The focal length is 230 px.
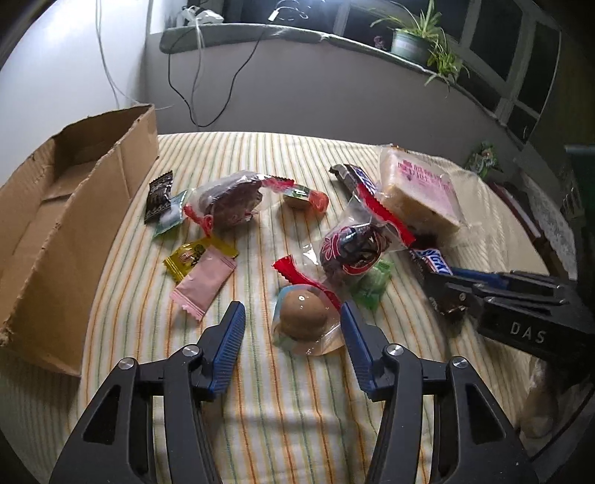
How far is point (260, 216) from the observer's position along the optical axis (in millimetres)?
181

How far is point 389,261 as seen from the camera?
17.3cm

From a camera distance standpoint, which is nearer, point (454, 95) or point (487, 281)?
point (487, 281)

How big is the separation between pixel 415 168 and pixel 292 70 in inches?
18.63

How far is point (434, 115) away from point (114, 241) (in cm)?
87.2

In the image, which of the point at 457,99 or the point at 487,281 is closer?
the point at 487,281

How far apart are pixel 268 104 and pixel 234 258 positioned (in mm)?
552

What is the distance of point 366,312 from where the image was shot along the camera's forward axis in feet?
0.454

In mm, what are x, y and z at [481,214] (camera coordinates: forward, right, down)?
(270, 301, -52)

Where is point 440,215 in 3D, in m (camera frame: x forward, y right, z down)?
(0.168, 0.128, -0.028)

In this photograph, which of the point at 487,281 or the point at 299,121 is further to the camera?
the point at 299,121

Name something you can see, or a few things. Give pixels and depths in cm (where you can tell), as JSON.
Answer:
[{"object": "clear-wrapped brown ball snack", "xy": [303, 317]}, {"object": "open cardboard box", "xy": [74, 223]}, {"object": "yellow sachet", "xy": [185, 257], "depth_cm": 13.2}, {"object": "pink sachet", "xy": [207, 280], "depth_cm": 12.7}, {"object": "orange jelly cup", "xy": [306, 197], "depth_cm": 17.5}, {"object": "striped tablecloth", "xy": [298, 410], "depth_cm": 9.4}]

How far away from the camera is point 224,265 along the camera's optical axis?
14.1 centimetres

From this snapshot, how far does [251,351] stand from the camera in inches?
4.38

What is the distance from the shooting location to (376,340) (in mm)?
84

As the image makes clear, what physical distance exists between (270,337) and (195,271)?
0.057 meters

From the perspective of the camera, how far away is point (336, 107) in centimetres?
55.8

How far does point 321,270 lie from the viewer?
139mm
